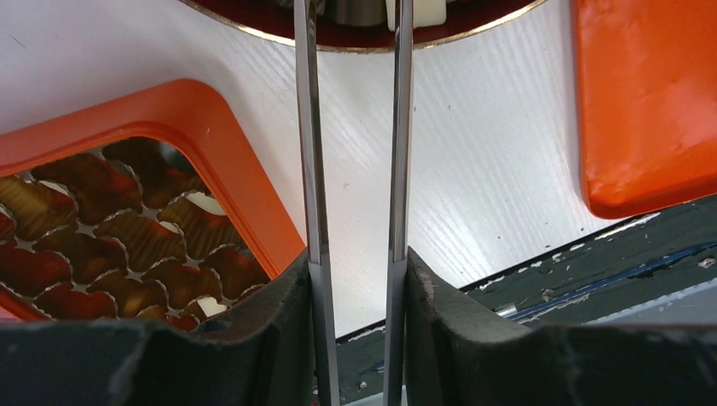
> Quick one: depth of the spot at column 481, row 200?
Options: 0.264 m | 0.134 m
0.264 m
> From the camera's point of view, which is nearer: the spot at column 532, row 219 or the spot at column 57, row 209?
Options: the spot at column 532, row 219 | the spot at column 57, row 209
the spot at column 57, row 209
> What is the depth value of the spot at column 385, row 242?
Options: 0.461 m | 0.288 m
0.288 m
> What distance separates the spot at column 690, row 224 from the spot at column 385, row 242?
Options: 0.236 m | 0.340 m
0.236 m
